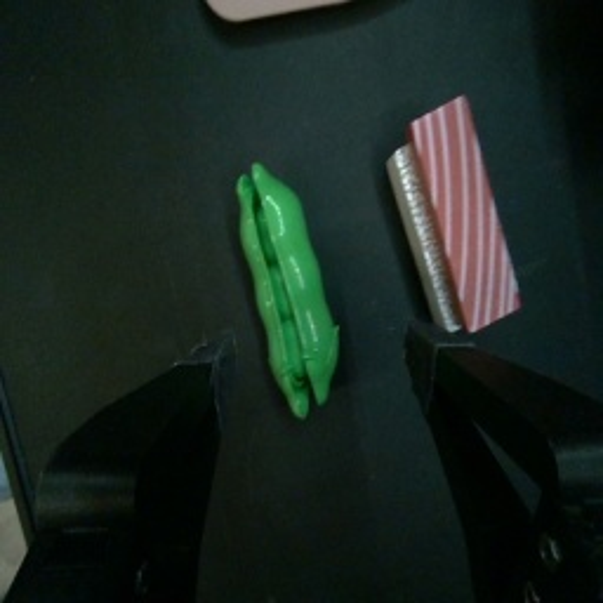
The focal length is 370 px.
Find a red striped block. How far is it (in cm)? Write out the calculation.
Pixel: (444, 142)
Edges: (433, 223), (492, 207)
Size in the image = √((492 − 433)² + (223 − 207)²) = 61 px
Actual size ≈ 2.7 cm
Distance from the camera = focal length × actual size ÷ size in the image = 370 × 2.7 ÷ 61 = 16.4 cm
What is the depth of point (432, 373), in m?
0.122
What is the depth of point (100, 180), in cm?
20.5
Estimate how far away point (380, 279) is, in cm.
20.7
